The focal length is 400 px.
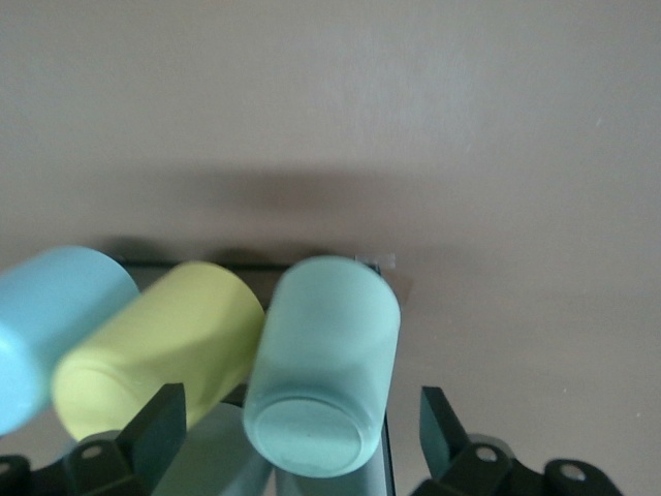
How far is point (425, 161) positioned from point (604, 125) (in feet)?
0.407

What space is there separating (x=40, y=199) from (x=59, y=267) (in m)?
0.133

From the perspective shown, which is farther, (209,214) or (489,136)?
(209,214)

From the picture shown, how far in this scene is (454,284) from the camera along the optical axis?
30.8cm

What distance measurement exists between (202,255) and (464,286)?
0.203 meters

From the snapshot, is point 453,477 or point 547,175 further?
point 547,175

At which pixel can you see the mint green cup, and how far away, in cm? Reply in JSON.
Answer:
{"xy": [325, 377], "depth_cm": 16.1}

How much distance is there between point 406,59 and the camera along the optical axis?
0.265 metres

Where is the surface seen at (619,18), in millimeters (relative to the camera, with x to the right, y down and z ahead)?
(183, -148, 253)

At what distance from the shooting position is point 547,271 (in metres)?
0.303

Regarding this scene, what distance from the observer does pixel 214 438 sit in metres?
0.226

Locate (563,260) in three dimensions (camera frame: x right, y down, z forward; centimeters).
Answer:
(17.4, 0.9, 30.0)

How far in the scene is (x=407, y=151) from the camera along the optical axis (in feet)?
0.924

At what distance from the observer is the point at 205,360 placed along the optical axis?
0.180 m

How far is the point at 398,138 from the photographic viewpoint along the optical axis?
279 mm

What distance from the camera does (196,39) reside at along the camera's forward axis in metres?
0.266

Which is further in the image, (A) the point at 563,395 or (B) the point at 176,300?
(A) the point at 563,395

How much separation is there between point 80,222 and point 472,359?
329 millimetres
